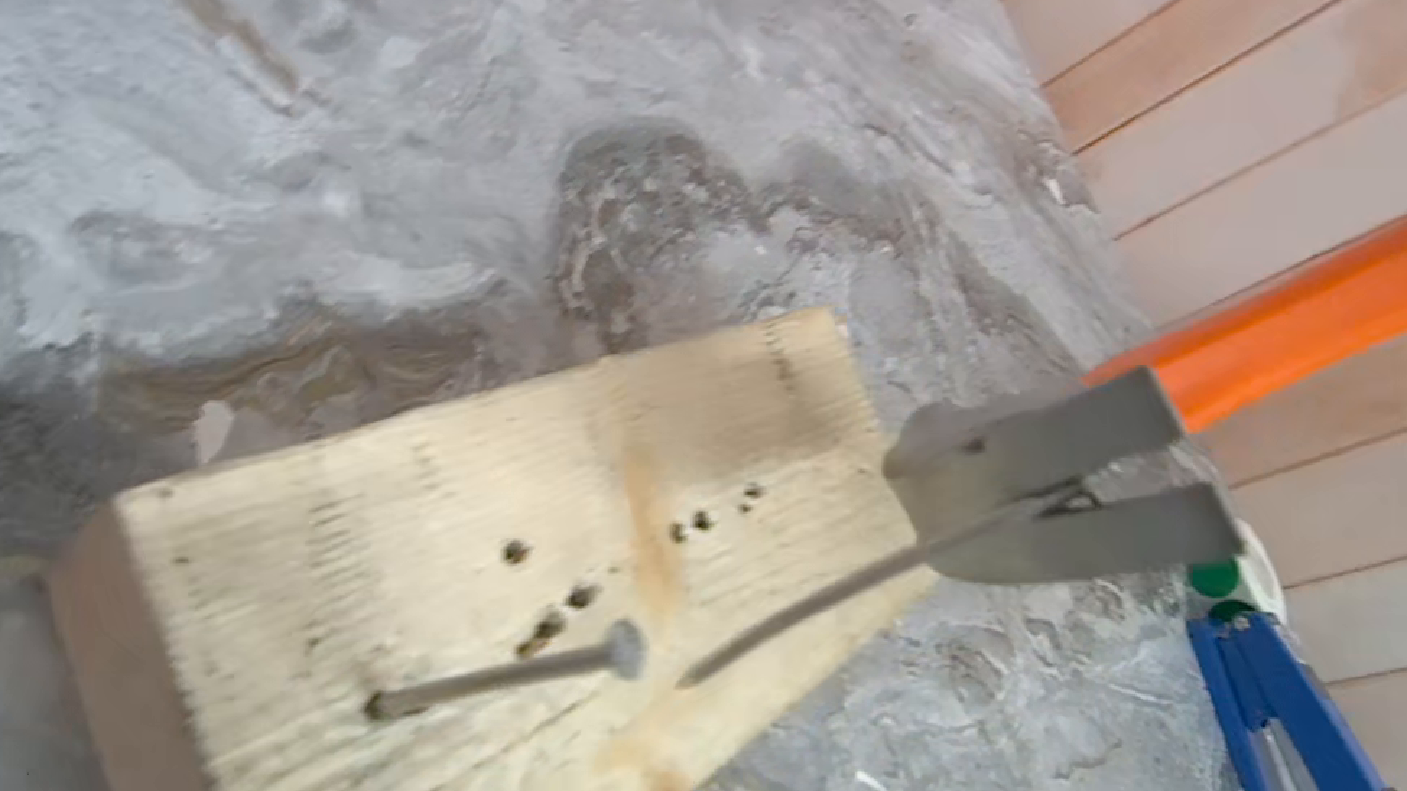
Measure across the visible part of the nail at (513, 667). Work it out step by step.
Actual size ≈ 3.7 cm
Edges: (407, 685), (645, 646)
Size in the image = sqrt((645 - 407)^2 + (685 - 646)^2) = 241 px
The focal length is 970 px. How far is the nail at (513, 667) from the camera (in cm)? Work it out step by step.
Depth = focal length * actual size / size in the image = 970 * 3.7 / 241 = 14.9 cm
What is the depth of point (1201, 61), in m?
0.642
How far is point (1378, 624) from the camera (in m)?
0.615
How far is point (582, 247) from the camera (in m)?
0.275
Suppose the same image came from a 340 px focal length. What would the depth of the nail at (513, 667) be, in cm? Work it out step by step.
Depth = focal length * actual size / size in the image = 340 * 3.7 / 241 = 5.2 cm
